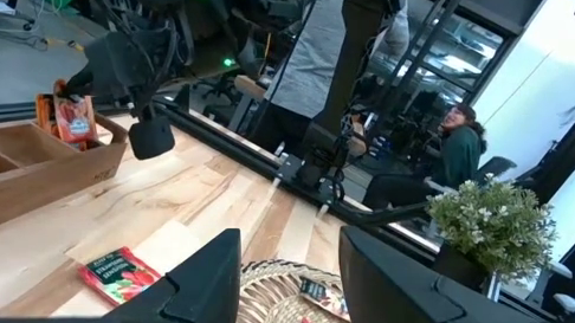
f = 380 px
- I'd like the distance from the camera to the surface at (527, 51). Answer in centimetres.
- About 343.8 cm from the camera.
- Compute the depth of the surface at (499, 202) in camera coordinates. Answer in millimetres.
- It's about 640 mm away.
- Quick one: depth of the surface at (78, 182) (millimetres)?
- Close to 400 mm.
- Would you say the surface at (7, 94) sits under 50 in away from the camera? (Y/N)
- N.
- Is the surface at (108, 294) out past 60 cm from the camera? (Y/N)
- N.
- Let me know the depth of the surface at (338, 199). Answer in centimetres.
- Looks like 79.4 cm.
